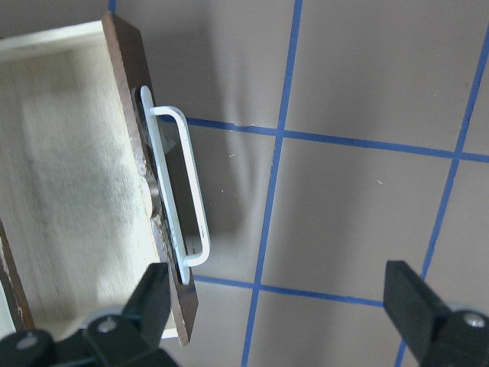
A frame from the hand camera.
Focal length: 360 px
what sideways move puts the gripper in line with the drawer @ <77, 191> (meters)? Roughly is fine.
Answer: Left: 0.21m.
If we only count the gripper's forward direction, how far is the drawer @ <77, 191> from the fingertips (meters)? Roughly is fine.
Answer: 0.23m.
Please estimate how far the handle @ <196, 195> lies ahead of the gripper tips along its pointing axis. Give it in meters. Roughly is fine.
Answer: 0.19m.
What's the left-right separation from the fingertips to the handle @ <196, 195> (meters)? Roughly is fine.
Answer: Left: 0.07m.
